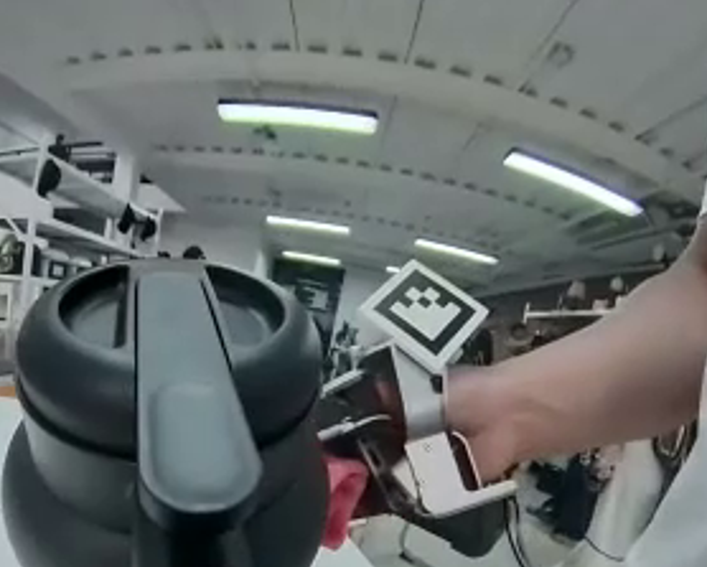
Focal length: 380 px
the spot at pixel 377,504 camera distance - 0.24 metres
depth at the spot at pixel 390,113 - 3.59 metres
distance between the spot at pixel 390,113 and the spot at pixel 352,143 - 0.74 metres
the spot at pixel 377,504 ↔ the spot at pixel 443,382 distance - 0.09 metres
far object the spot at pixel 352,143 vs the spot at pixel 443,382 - the spot at pixel 352,143
